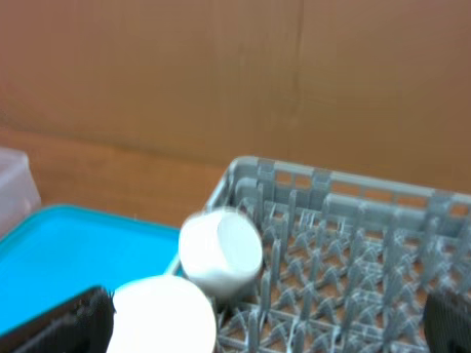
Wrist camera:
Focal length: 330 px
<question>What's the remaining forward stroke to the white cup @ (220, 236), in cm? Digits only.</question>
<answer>27</answer>
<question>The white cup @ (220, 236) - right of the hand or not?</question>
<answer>no</answer>
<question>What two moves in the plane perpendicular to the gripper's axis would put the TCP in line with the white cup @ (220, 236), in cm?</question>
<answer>6 to the left; 15 down</answer>
